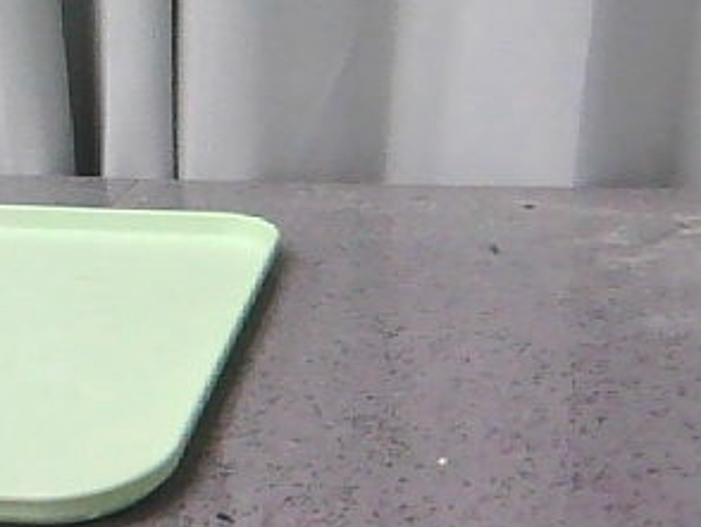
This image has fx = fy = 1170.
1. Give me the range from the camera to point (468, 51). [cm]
~65.1 centimetres.
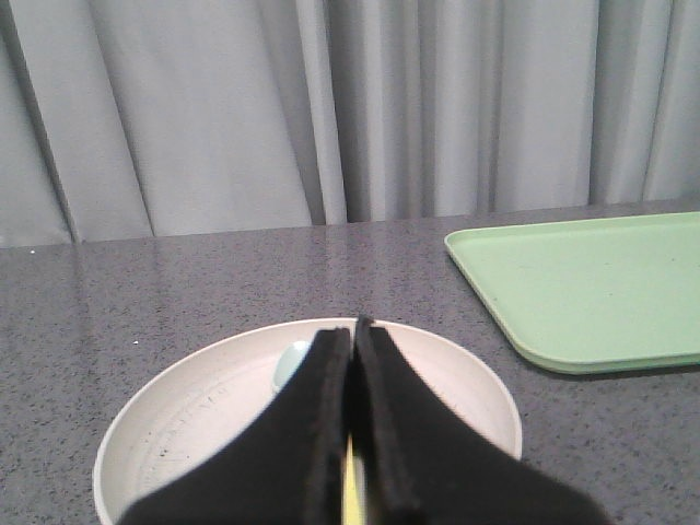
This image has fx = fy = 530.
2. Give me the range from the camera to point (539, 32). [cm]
~60.6 centimetres.
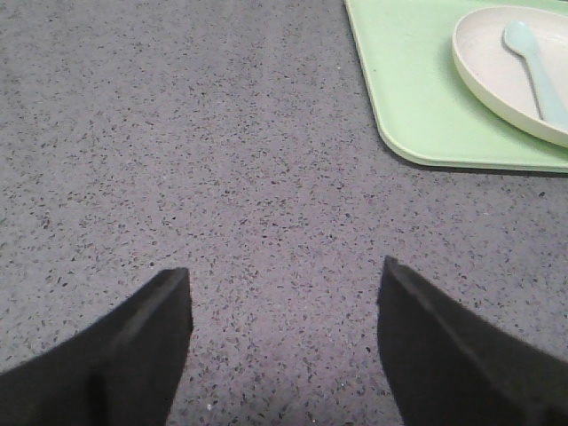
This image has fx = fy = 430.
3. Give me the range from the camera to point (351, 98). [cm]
~35.4 centimetres.
